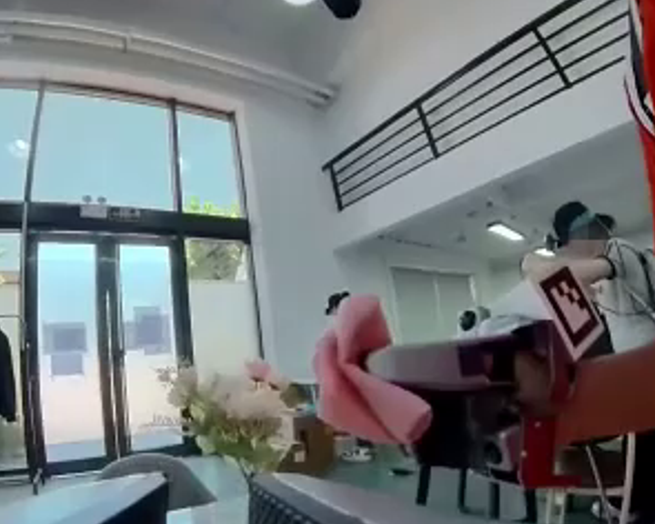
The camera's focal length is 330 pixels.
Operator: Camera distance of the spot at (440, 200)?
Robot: 3.71 m
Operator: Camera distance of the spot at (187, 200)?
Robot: 3.68 m
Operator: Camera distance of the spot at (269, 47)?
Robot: 4.72 m
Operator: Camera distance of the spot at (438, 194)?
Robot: 3.73 m
